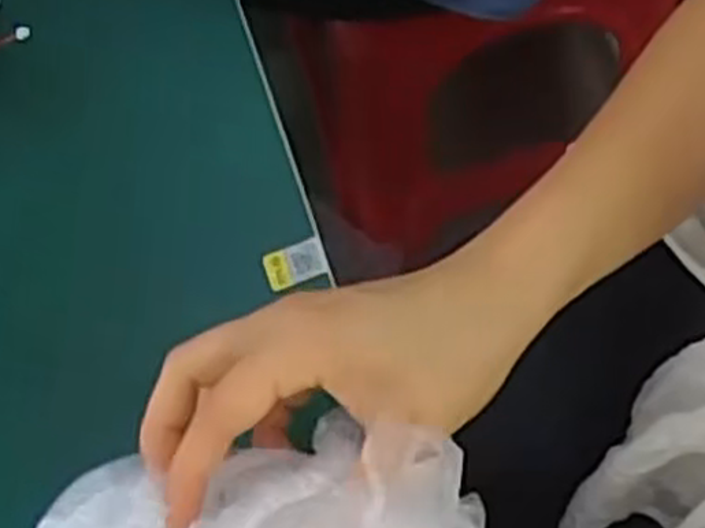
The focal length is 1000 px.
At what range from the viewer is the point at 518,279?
1.143 ft

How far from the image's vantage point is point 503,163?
114.6 cm

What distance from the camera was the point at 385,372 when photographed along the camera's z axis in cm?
31.9

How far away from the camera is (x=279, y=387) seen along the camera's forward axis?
321 mm

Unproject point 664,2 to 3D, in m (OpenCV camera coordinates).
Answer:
(0.272, -0.227, 0.835)

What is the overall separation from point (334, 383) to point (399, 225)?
92.0 centimetres

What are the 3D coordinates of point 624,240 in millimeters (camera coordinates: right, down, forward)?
(103, -9, 375)

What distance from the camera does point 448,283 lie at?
338mm

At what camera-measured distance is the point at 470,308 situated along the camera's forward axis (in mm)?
335

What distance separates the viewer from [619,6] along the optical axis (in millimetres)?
830

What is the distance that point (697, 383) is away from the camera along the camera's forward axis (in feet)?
1.476

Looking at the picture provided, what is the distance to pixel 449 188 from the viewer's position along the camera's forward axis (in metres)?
1.171

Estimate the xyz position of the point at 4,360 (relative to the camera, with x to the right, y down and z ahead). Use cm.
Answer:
(-14.4, 3.8, 43.8)
